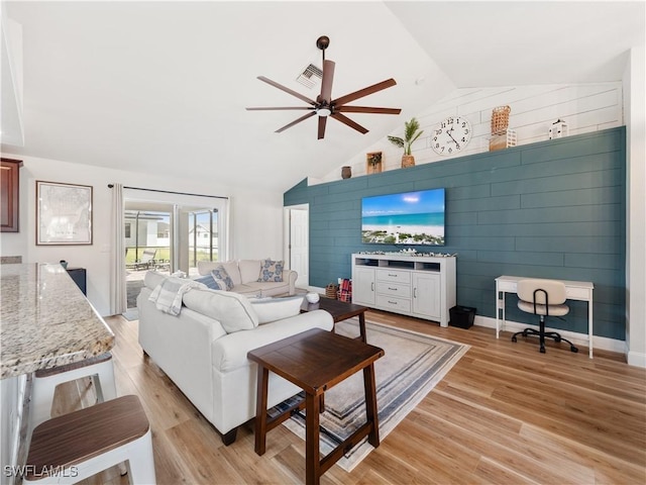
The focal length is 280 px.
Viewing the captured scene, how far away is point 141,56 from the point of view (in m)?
2.78

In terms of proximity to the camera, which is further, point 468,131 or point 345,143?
point 345,143

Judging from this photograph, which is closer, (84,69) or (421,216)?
(84,69)

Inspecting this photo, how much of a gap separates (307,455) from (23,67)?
411 centimetres

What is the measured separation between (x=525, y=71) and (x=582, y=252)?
2.29m

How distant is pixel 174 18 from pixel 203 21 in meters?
0.25

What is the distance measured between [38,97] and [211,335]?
11.4 ft

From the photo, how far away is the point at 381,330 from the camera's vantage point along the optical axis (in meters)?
3.76

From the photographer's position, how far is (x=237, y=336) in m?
1.72

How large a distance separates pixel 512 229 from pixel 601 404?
7.14 ft

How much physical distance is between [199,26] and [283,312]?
2.79 metres

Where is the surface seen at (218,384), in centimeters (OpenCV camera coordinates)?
(-63, 85, 165)

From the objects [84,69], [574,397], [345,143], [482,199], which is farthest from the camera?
[345,143]

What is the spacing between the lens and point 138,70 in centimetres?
292

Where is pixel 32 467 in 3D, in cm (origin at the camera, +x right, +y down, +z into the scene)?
(-80, 62, 76)

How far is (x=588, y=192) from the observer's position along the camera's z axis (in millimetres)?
3197

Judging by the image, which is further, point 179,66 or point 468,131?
point 468,131

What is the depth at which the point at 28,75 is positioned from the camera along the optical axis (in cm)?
271

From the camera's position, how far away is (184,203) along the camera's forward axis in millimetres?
5438

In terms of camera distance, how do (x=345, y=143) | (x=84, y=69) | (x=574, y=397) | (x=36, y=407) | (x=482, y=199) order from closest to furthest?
(x=36, y=407), (x=574, y=397), (x=84, y=69), (x=482, y=199), (x=345, y=143)

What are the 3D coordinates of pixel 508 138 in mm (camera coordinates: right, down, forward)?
(2515, -1405, 3738)

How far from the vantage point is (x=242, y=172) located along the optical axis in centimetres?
551

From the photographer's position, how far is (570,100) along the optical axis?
345 centimetres
